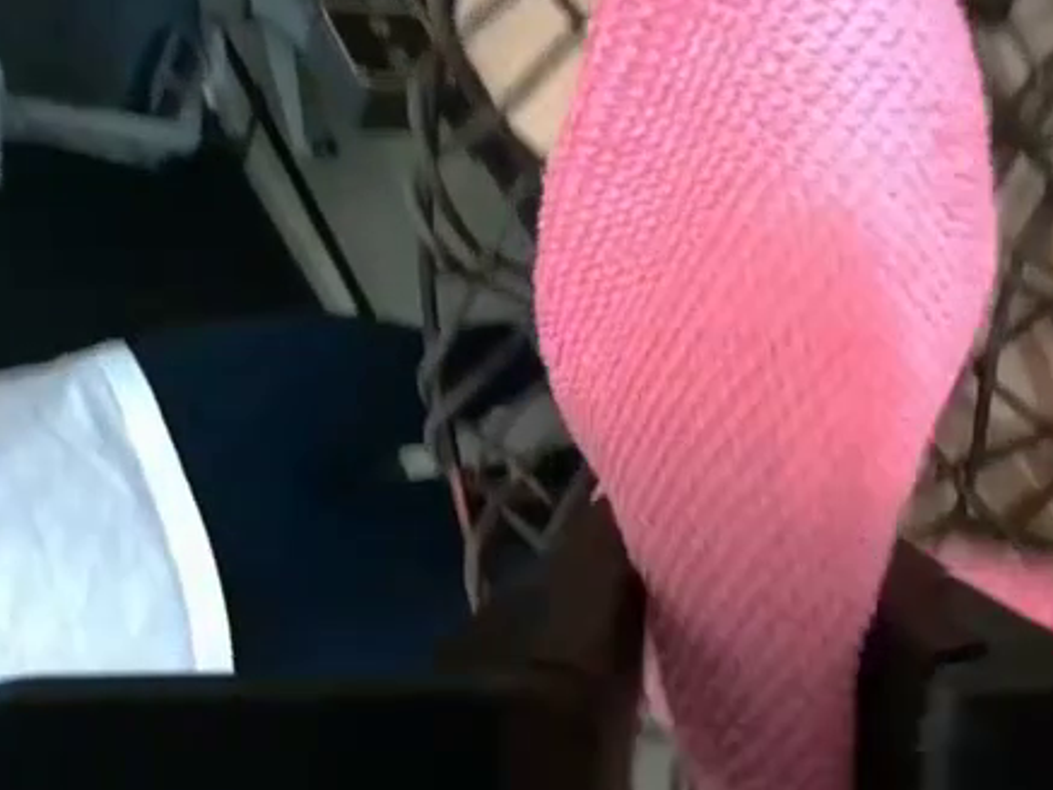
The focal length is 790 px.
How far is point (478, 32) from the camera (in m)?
0.310
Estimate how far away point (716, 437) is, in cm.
7.8
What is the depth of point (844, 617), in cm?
7.3
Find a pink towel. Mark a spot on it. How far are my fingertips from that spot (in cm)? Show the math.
Where the fingertips would meet: pixel (718, 512), depth: about 10.9 cm
Pink towel: pixel (760, 593), depth: about 7.9 cm
Ahead = object depth - fingertip depth = 7.9 - 10.9 = -3.0 cm
Right of the fingertips: about 0.1 cm
Down from the fingertips: about 0.3 cm
Total distance = sqrt(ahead^2 + right^2 + down^2) = sqrt((-3.0)^2 + 0.1^2 + 0.3^2) = 3.0 cm
